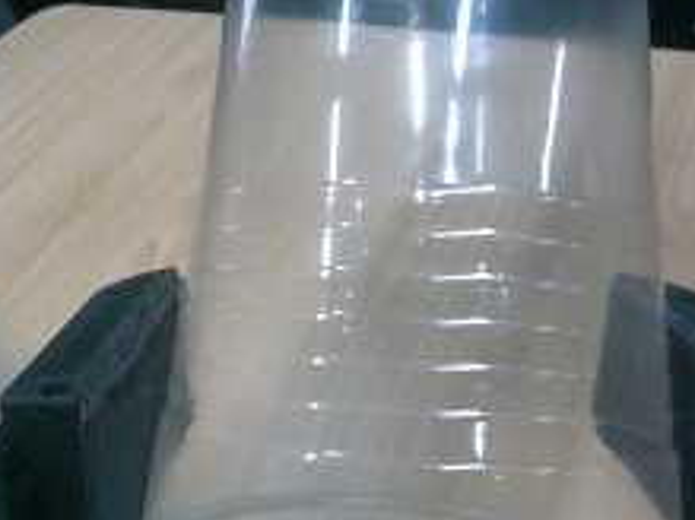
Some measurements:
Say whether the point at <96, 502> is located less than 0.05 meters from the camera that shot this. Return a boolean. False
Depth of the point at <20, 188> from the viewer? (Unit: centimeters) Approximately 36.9 centimeters.
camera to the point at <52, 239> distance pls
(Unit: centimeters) Somewhere near 33.5 centimeters.
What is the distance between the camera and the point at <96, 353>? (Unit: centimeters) Somewhere near 7.8 centimeters.
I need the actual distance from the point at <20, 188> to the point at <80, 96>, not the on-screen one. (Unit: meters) approx 0.094 meters
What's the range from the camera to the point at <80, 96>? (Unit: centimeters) Maybe 43.7 centimeters.
